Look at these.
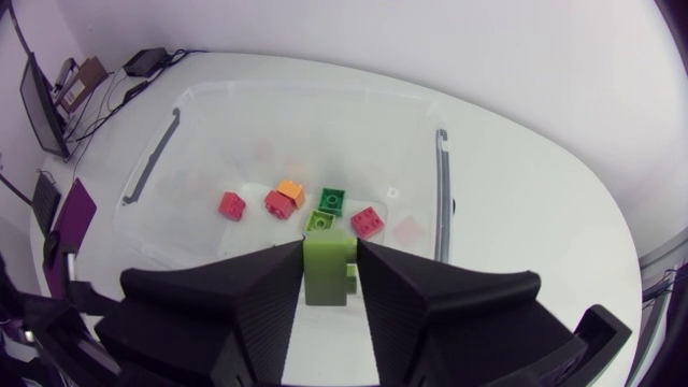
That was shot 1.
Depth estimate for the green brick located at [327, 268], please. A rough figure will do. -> The depth of the green brick located at [327, 268] is 10 cm.
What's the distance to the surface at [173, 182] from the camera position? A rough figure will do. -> The depth of the surface at [173, 182] is 24 cm.
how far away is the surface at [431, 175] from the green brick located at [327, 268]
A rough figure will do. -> Measured in 3D, the distance from the green brick located at [327, 268] to the surface at [431, 175] is 13 cm.
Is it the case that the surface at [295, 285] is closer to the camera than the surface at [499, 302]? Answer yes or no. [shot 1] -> no
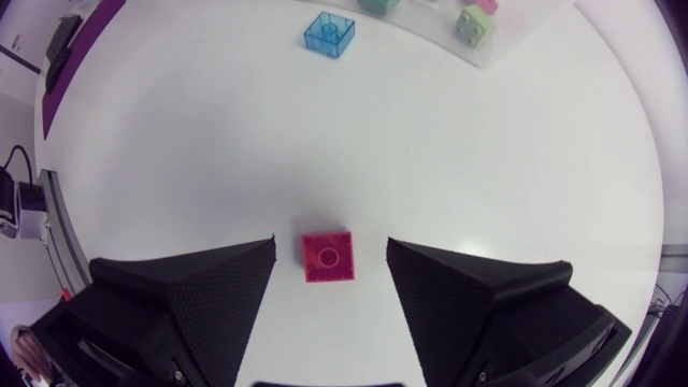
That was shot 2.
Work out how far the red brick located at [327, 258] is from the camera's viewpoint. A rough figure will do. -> Judging by eye, the red brick located at [327, 258] is 15 cm from the camera.
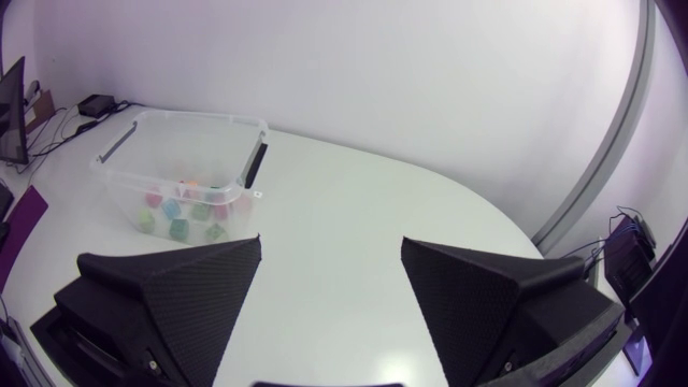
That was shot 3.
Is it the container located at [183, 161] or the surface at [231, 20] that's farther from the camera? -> Between the container located at [183, 161] and the surface at [231, 20], the one lying at greater depth is the surface at [231, 20].
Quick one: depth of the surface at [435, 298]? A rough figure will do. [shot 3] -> In camera coordinates, the surface at [435, 298] has a depth of 7 cm.
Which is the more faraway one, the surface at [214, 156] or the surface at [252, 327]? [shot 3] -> Of the surface at [214, 156] and the surface at [252, 327], the more remote from the camera is the surface at [214, 156].
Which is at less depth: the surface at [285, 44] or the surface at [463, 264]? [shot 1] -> Out of the surface at [285, 44] and the surface at [463, 264], closest to the camera is the surface at [463, 264].
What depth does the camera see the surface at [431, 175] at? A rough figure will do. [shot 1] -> The camera depth at the surface at [431, 175] is 19 cm.
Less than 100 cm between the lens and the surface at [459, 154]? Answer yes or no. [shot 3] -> yes
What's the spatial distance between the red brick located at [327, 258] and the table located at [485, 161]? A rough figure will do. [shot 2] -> The direct distance between the red brick located at [327, 258] and the table located at [485, 161] works out to 15 cm.
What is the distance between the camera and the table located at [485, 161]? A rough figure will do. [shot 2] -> The table located at [485, 161] appears at a camera distance of 17 cm.
